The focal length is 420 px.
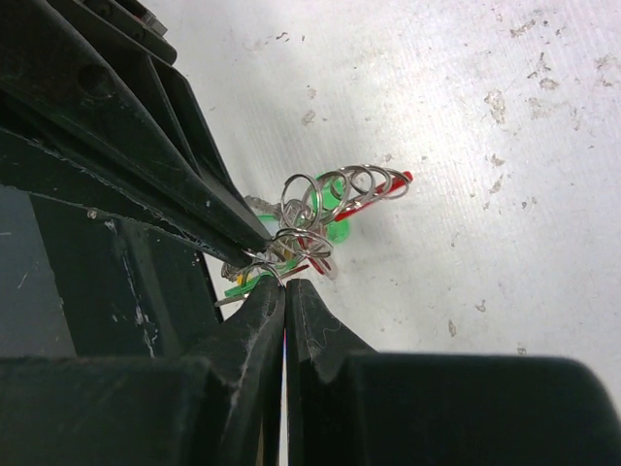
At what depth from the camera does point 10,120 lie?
0.102 metres

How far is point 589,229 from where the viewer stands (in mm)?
267

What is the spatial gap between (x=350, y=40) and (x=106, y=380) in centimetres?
29.9

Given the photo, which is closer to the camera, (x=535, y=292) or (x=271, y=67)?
(x=535, y=292)

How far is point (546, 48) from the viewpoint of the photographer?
0.267m

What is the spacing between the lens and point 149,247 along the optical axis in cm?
32.7

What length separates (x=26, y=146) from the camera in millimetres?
105

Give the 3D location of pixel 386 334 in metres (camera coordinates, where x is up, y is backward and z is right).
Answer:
(-0.070, -0.294, 0.052)

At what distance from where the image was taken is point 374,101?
0.289 meters

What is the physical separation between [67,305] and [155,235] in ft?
0.340

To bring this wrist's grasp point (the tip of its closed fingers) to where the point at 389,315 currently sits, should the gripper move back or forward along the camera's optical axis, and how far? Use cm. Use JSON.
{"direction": "forward", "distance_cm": 14.4}

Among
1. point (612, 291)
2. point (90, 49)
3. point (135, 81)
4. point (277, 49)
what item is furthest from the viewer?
point (277, 49)

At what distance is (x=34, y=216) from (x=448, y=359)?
1.309 ft

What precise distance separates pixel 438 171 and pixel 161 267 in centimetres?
21.7

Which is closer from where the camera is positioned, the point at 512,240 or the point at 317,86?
the point at 512,240

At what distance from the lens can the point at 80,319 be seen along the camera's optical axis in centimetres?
34.2

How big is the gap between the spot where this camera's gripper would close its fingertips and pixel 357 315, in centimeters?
15.9

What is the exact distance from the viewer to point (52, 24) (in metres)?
0.092

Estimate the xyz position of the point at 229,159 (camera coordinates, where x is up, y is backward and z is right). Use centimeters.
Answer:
(5.4, -31.1, -6.0)

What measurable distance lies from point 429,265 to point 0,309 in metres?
0.365

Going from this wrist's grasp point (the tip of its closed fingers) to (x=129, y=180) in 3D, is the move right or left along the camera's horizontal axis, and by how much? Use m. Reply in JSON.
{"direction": "left", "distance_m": 0.045}

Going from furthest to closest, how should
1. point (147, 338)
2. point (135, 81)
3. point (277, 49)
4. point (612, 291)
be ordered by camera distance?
point (147, 338)
point (277, 49)
point (612, 291)
point (135, 81)

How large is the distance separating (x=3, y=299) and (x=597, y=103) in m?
0.477

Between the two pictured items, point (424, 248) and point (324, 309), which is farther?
point (424, 248)

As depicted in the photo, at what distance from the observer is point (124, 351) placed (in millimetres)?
335

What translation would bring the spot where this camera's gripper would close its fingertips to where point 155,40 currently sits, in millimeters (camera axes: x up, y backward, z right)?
(88, -1, -47)

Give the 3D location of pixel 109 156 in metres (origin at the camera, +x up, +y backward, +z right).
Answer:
(0.022, -0.118, -0.058)
